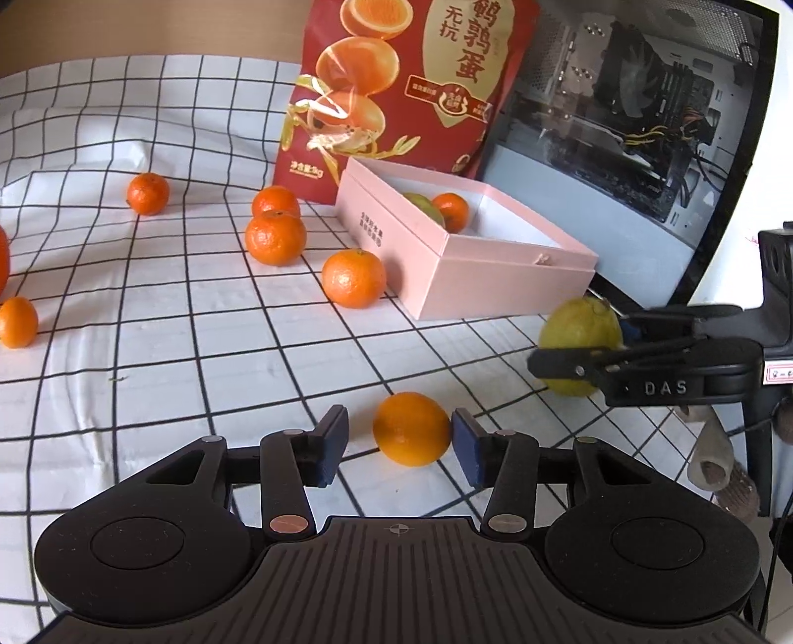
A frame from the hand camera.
How wide is the mandarin from the gripper's point of view?
A: 0.029 metres
B: 0.020 metres
C: 0.013 metres
D: 0.044 metres
Answer: D
From the camera's point of view, is the computer case or the small orange farther away?
A: the small orange
B: the computer case
Answer: B
From the camera's point of view, is the red printed bag or the checked cloth farther away?
A: the red printed bag
B: the checked cloth
Answer: A
For the mandarin and the pink box, whose distance to the camera is larger?
A: the mandarin
B: the pink box
Answer: B
